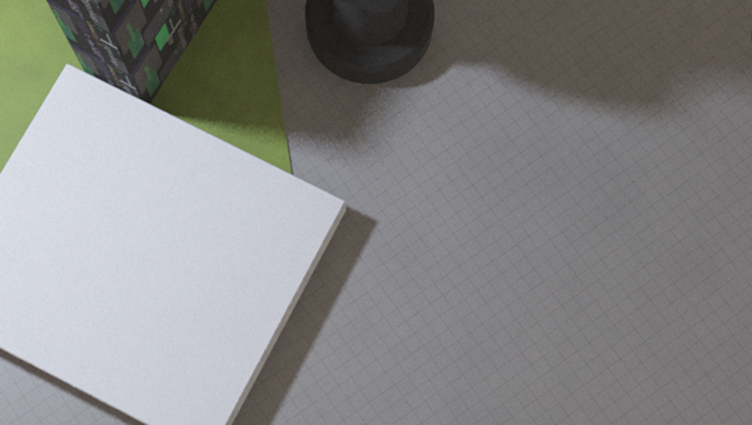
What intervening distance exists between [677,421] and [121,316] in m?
0.440

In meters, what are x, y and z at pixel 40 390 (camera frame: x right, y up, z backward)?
(-0.263, -0.140, -1.106)

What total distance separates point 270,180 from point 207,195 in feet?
0.165

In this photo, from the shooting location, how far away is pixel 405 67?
1157 mm

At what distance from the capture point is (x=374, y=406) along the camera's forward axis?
1105 mm

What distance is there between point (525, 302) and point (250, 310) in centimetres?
21.9

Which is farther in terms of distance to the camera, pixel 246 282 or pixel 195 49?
pixel 195 49

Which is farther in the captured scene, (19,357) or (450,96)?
(450,96)

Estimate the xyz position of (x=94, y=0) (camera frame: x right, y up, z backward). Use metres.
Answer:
(-0.189, 0.143, -0.951)

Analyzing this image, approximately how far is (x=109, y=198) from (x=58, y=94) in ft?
0.321

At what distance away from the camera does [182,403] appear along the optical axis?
1071mm

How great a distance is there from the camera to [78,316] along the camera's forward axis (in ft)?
3.568

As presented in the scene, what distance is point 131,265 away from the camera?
1.098 meters

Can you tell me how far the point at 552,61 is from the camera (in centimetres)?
118.0

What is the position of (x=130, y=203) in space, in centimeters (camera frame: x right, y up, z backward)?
(-19.3, 0.7, -111.1)

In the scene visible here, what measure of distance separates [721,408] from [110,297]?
0.484 m

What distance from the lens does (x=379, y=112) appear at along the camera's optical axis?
1167 mm

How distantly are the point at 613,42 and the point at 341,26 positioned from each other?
0.763ft

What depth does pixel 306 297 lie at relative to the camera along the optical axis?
1127 millimetres

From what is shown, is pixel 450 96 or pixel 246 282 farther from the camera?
pixel 450 96

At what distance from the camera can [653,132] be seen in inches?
45.88
